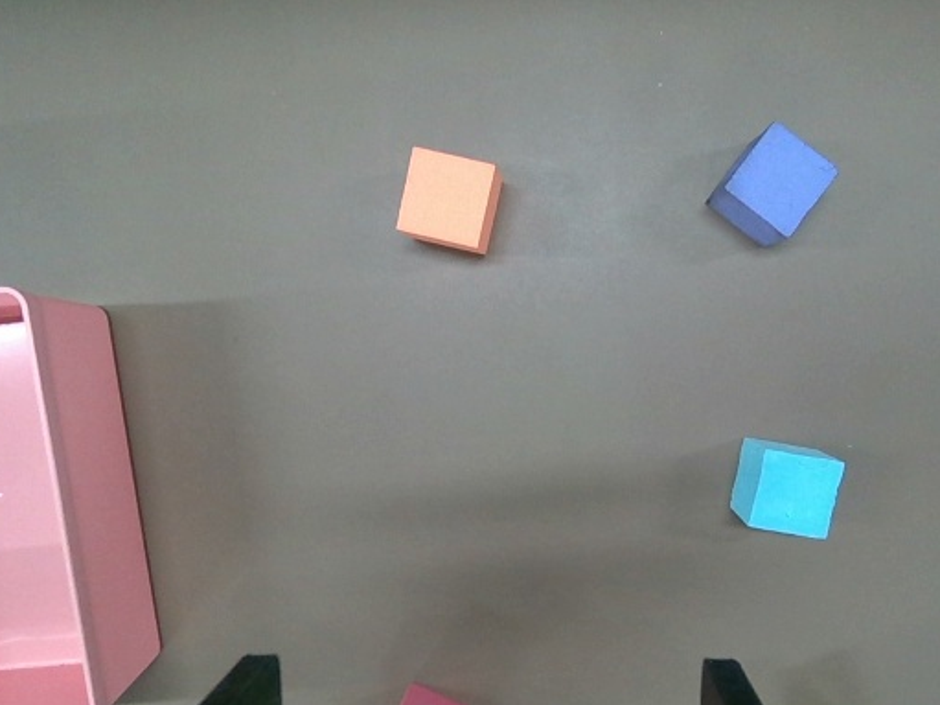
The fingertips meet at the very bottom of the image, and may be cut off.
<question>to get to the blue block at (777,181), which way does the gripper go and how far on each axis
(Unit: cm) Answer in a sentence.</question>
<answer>It's 17.6 cm right, 18.9 cm up and 34.9 cm forward.</answer>
